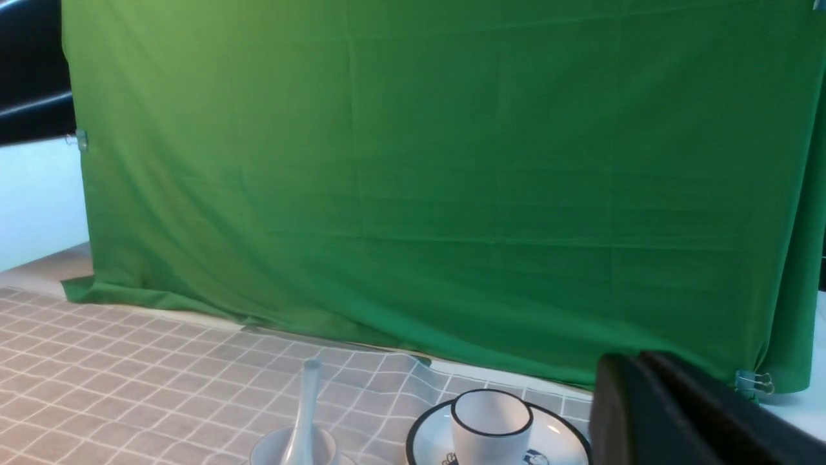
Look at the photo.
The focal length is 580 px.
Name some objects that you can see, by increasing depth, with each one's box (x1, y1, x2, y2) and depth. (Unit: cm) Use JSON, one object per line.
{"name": "white cup", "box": [451, 389, 534, 465], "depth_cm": 55.4}
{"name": "metal binder clip", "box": [735, 370, 774, 398], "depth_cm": 68.9}
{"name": "green cloth backdrop", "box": [63, 0, 826, 391], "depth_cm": 71.0}

